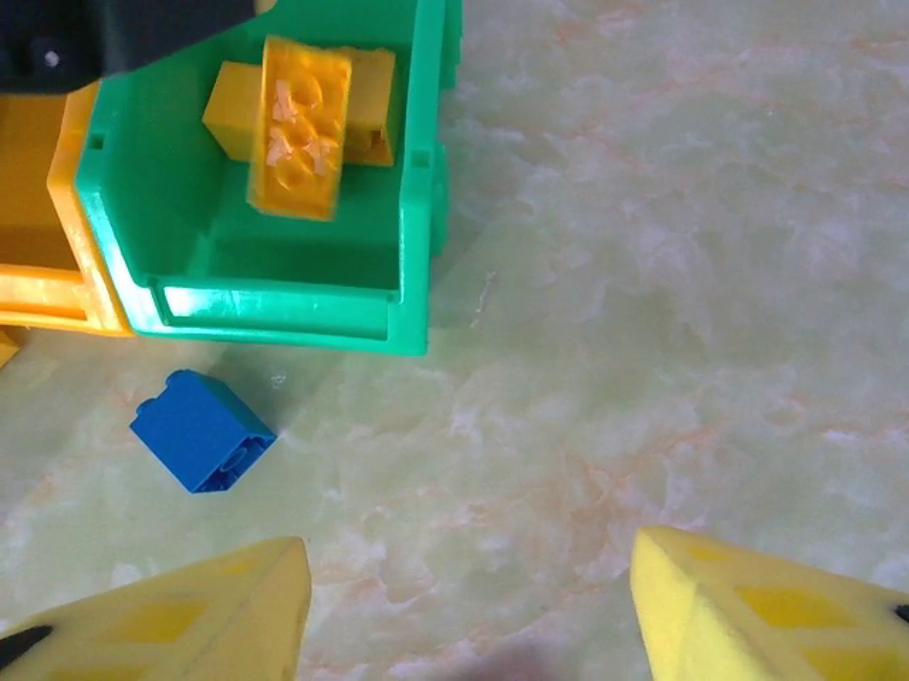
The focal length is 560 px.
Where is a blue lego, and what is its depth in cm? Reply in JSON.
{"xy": [196, 426], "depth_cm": 21.4}
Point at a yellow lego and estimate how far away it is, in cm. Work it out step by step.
Location: (298, 142)
Edge pixels: (290, 216), (310, 49)
Size in the image = √((310 - 290)² + (216 - 49)²) = 168 px
Physical size ≈ 6.6 cm
Distance from the camera = focal length · physical size / size in the image = 560 · 6.6 / 168 = 22.0 cm
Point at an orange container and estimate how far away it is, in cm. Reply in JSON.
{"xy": [54, 280], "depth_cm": 21.5}
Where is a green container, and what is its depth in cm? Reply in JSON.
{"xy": [266, 284], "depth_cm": 21.2}
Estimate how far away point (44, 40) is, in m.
0.10
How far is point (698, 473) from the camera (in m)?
0.23
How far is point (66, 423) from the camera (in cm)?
24.8
